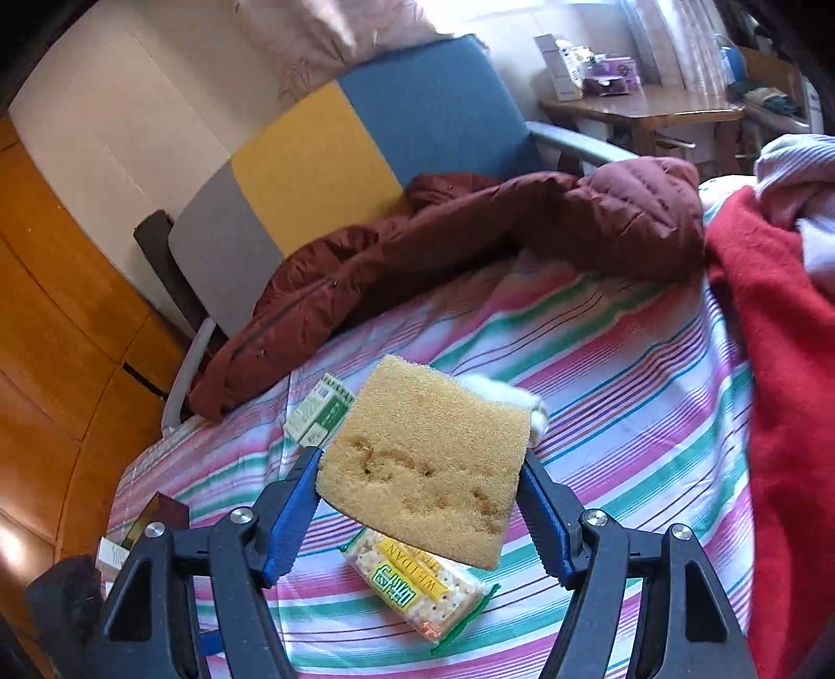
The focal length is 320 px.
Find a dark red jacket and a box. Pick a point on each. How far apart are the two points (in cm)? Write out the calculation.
Dark red jacket: pixel (470, 235), depth ≈ 28.8 cm
Box: pixel (319, 413), depth ≈ 28.3 cm
Offset in the image plane ≈ 22.0 cm
Depth offset = 28.8 - 28.3 = 0.5 cm
Total distance = √(offset in the image plane² + depth offset²) = √(22.0² + 0.5²) = 22.0 cm
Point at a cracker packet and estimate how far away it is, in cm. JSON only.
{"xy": [418, 590], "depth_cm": 16.2}
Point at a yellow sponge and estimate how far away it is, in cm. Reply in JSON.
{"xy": [428, 465], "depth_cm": 9.7}
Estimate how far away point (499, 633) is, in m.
0.138
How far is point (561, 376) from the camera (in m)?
0.229
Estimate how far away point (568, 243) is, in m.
0.252
